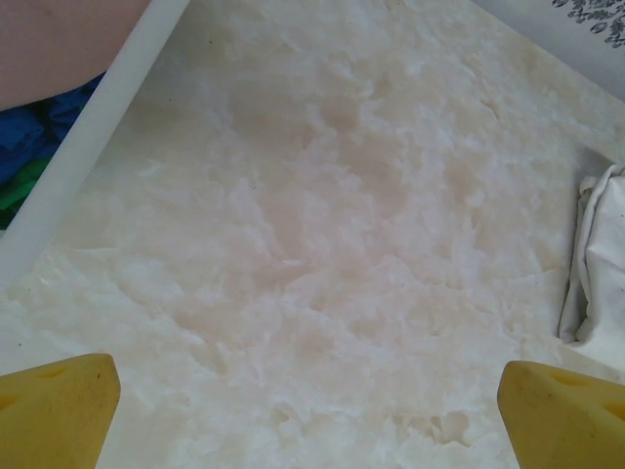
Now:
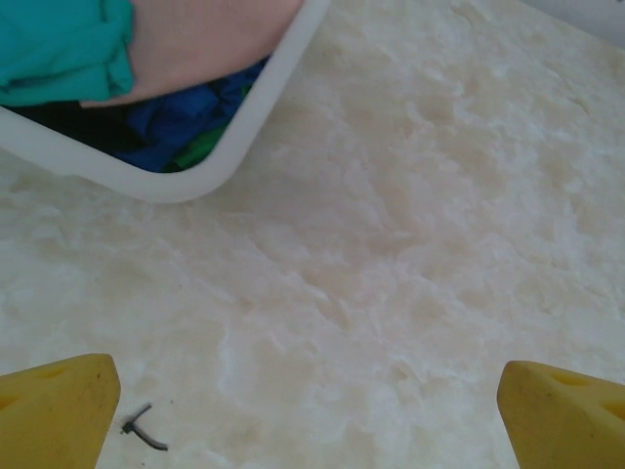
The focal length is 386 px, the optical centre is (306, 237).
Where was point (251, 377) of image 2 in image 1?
[111, 440]
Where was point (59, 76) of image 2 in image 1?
out of view
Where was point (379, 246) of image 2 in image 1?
[265, 278]
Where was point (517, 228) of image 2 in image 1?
[415, 248]
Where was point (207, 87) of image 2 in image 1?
[25, 110]
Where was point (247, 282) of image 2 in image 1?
[107, 332]
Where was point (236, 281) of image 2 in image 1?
[93, 332]
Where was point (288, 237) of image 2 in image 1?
[158, 275]
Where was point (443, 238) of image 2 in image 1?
[337, 265]
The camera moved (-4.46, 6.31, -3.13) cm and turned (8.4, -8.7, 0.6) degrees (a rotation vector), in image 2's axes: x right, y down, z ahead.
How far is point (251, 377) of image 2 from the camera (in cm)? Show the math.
Same point in image 1: (111, 440)
Lens distortion: small
Corrected for the turn = (111, 440) rotated by (-8.4, 8.7, -0.6) degrees = (168, 504)
Shift in y = 504 - 377 = 127 px
Pixels from centre = 504 - 237 = 267 px
Depth = (focal length * move down - pixels from centre * move ahead) / shift = (386 * 6.31 - 267 * (-3.13)) / 127 = (2435.66 - (-835.71)) / 127 = 3271.37 / 127 = 25.8 cm
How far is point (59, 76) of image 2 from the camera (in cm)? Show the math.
Same point in image 1: out of view, so can't triangulate
Depth: about 19.8 cm
